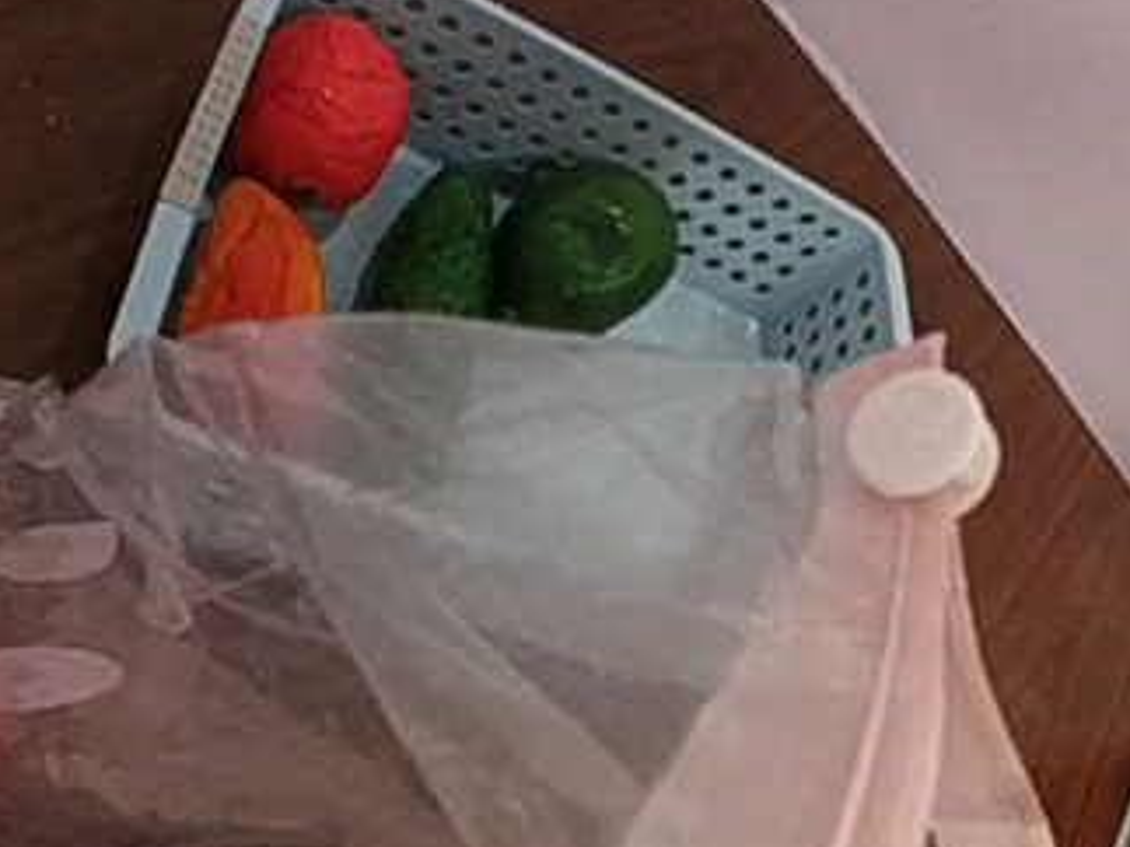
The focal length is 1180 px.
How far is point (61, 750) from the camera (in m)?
0.140
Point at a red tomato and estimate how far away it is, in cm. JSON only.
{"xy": [327, 106], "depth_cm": 38.4}
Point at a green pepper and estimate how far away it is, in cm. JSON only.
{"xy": [582, 243], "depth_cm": 43.5}
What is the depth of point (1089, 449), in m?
0.711
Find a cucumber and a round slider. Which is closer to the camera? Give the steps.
Cucumber: at (435, 250), depth ~ 40.7 cm
Round slider: at (925, 442), depth ~ 9.6 cm
Compare the depths: 9.6 < 40.7
Closer: round slider
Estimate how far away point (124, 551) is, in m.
0.170
